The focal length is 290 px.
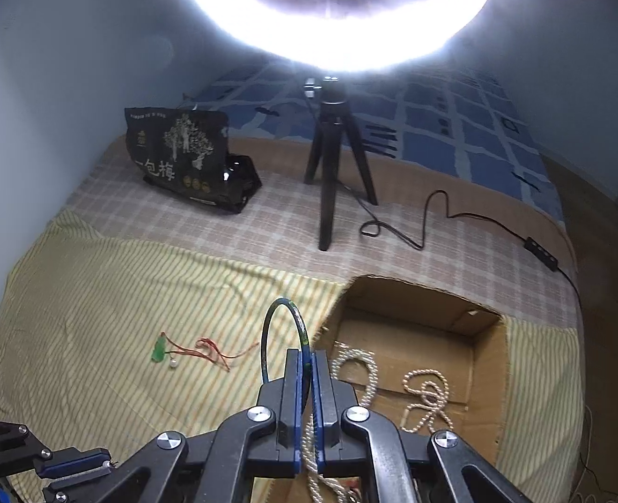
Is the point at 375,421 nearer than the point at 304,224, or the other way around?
the point at 375,421

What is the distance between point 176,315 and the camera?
309 mm

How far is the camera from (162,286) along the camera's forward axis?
0.329m

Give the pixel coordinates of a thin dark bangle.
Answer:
[268,335]

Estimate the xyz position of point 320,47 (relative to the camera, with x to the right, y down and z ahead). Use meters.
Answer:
(0.011, -0.184, 0.211)

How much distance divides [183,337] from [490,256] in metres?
0.413

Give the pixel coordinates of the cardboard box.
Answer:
[493, 378]

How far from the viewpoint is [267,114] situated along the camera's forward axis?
0.593m

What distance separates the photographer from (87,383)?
0.250 m

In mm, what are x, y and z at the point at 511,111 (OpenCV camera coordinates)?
(705, -512, 741)

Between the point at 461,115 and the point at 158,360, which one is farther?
the point at 461,115

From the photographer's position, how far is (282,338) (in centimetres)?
29.1

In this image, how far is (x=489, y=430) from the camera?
0.183 metres

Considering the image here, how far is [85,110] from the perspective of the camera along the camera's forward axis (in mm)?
430

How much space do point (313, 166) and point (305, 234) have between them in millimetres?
103

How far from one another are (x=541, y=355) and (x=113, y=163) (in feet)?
2.704

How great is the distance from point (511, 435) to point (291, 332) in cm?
28.2

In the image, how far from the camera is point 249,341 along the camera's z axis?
0.290 metres

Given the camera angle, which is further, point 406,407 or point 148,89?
point 148,89
